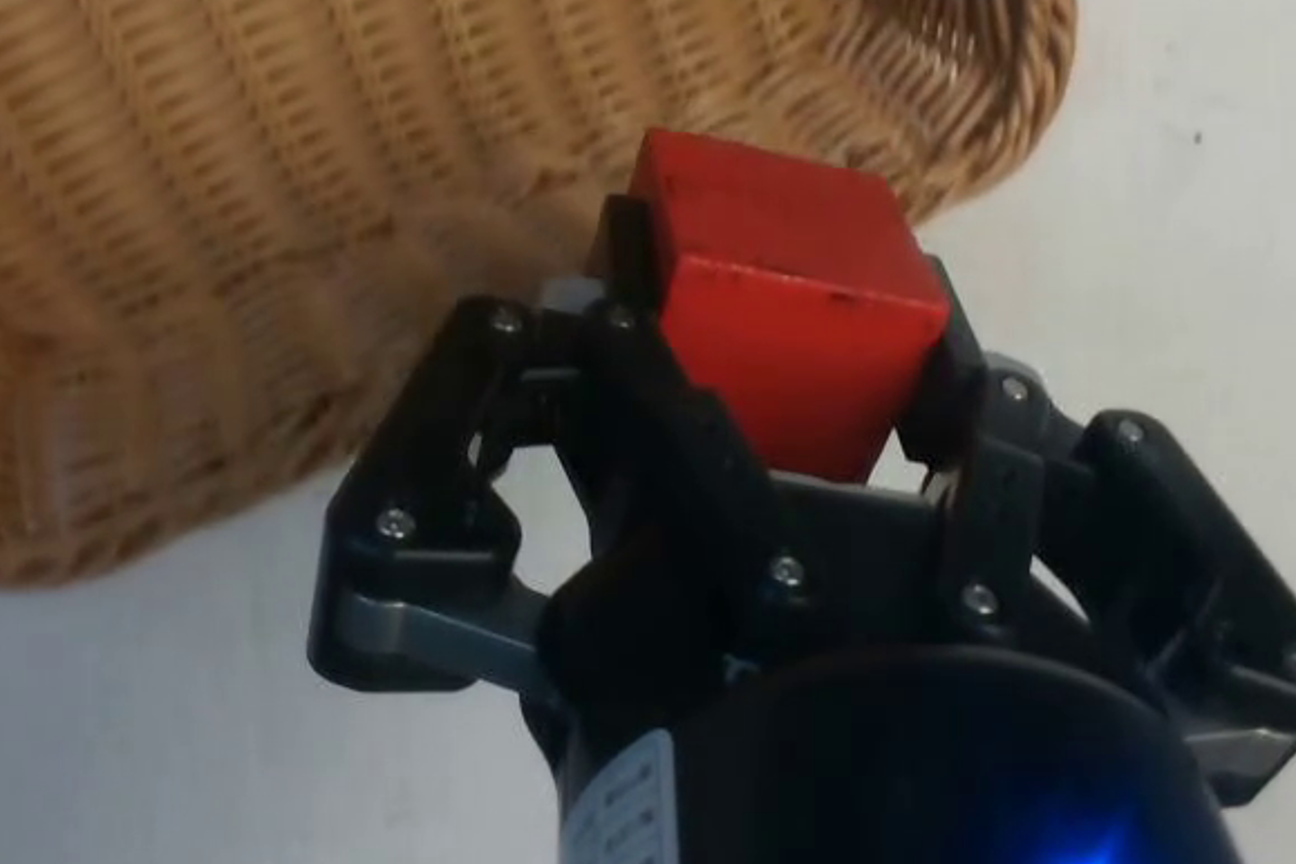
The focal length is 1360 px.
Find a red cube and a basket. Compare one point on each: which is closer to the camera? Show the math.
Red cube: pixel (784, 289), depth ≈ 19.6 cm
Basket: pixel (155, 186), depth ≈ 33.2 cm
Comparison: 19.6 < 33.2
Answer: red cube
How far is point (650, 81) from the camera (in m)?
0.356
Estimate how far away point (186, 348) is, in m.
0.341
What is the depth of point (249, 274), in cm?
34.5
